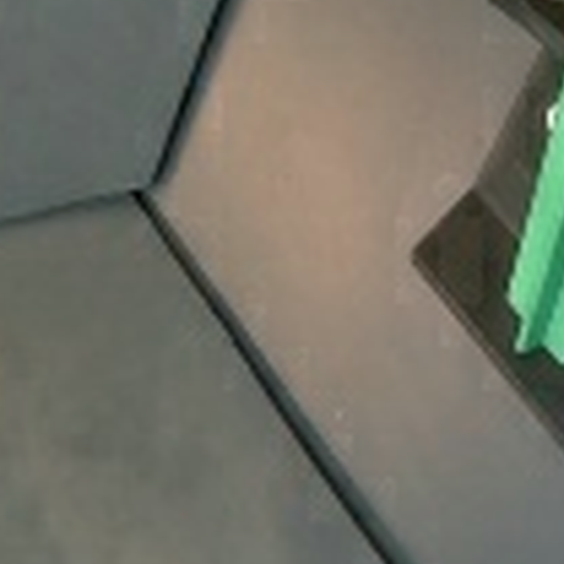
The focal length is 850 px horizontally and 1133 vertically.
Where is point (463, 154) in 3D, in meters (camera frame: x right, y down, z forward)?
(0.087, -0.046, 0.397)

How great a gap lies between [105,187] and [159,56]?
0.243 feet

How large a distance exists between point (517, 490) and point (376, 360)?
3.54 inches

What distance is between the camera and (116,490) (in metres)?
0.477

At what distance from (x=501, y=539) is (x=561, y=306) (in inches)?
4.45

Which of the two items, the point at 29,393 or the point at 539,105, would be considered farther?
the point at 29,393

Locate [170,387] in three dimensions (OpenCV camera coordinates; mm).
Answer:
(-60, 44, 494)

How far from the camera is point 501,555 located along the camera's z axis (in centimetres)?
40.4

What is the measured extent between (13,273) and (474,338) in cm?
29.7

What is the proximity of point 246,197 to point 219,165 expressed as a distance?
0.024 meters

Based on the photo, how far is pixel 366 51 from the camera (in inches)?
16.82

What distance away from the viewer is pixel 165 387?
0.494m

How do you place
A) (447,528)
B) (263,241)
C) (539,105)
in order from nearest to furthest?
(539,105)
(447,528)
(263,241)

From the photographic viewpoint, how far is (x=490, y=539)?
407mm

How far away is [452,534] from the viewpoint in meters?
0.421

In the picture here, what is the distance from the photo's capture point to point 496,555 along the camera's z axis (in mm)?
406

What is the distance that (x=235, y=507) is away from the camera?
0.463 metres

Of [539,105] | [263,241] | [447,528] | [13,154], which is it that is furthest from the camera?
[13,154]

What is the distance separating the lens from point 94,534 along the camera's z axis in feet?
1.543

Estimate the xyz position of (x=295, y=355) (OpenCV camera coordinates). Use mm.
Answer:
(9, 30, 477)

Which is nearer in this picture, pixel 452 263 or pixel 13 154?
pixel 452 263

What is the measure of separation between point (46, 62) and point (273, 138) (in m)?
0.134

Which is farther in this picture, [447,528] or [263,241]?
[263,241]
